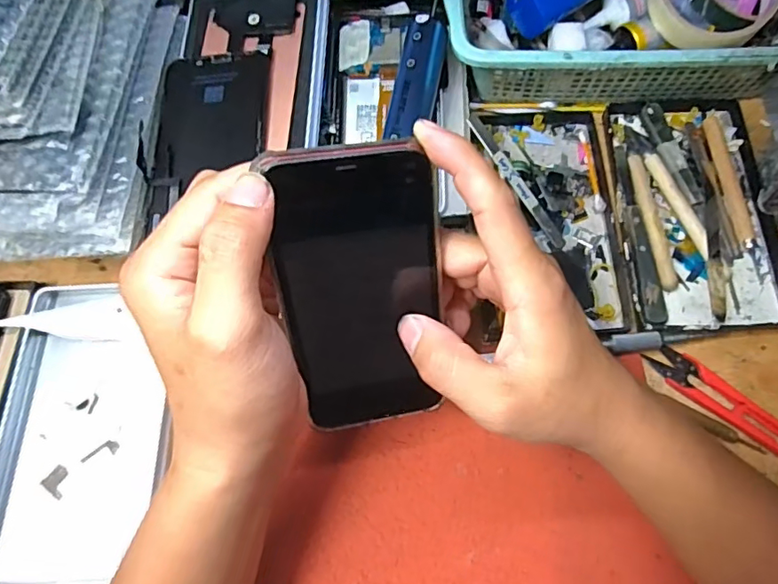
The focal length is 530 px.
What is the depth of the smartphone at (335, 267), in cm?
25.6
